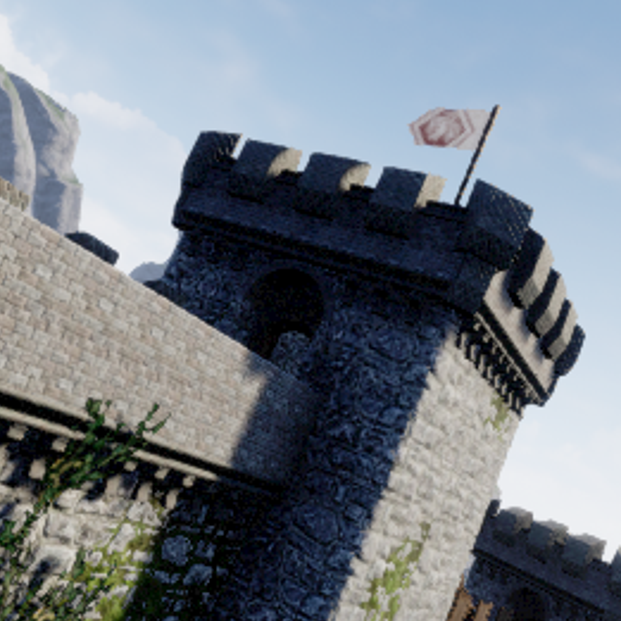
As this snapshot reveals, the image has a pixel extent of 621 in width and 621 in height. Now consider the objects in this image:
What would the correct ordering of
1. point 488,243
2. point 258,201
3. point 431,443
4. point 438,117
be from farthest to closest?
point 438,117
point 258,201
point 431,443
point 488,243

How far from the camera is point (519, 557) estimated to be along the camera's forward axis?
42.9 m

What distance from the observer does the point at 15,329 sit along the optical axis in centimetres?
1188

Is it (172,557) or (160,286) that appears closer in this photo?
(172,557)

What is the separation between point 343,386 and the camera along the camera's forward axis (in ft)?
67.1

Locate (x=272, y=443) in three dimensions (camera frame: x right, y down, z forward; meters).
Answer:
(-0.91, 3.28, 18.96)

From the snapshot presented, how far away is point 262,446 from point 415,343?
4.79 metres

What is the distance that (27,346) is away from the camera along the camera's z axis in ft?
39.8

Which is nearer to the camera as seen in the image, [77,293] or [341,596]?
[77,293]

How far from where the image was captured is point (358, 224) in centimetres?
2148

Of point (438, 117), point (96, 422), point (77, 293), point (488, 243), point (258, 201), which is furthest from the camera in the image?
point (438, 117)

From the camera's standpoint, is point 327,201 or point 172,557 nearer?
point 172,557

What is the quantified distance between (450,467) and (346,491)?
15.4 ft

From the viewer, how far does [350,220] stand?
852 inches

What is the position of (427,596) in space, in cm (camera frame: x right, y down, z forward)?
(368, 891, 2408)

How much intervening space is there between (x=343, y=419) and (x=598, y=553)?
25880 millimetres

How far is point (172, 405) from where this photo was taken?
15.4 m

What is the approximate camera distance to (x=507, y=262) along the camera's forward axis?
771 inches

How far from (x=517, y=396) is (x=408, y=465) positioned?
25.7 ft

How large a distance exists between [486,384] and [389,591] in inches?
266

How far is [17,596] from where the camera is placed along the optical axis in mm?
13821

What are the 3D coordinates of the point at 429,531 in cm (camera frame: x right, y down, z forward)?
(355, 652, 2267)

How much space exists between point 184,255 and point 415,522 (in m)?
10.8
